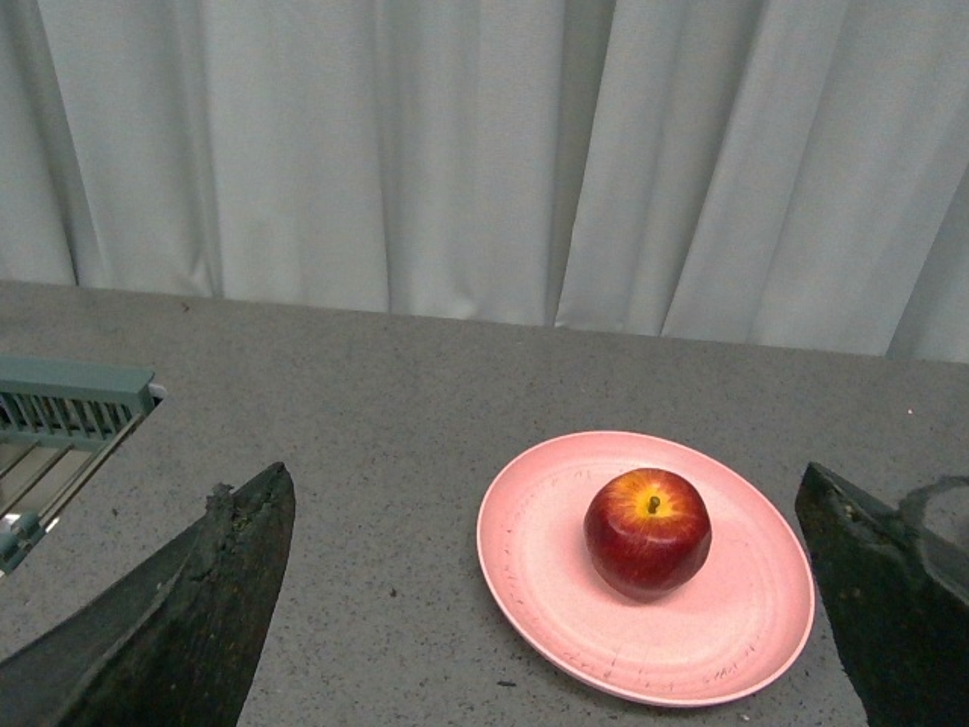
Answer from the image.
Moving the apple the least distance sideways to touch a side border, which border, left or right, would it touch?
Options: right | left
right

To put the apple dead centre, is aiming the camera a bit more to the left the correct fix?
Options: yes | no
no

